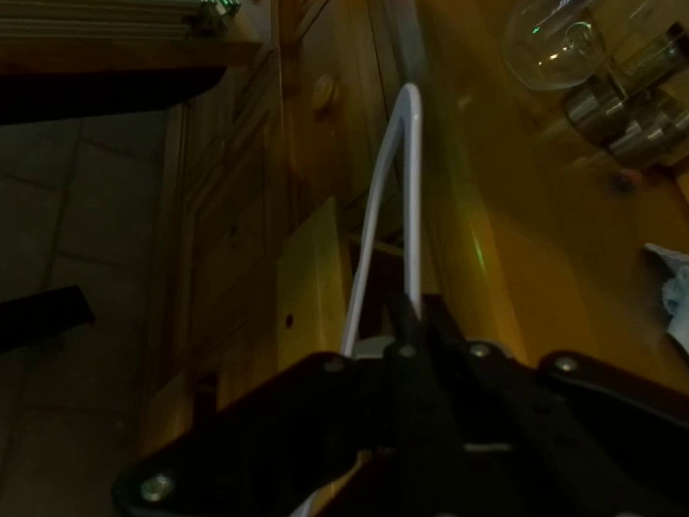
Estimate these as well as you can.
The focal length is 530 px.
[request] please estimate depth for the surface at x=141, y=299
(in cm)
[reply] 108.6 cm
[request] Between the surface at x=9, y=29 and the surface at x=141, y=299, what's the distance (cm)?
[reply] 83.7 cm
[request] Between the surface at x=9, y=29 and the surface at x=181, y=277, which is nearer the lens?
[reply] the surface at x=9, y=29
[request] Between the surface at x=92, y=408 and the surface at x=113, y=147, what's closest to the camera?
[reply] the surface at x=92, y=408
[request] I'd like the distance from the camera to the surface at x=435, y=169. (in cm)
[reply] 37.8 cm
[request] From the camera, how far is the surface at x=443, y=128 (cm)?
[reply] 38.2 cm
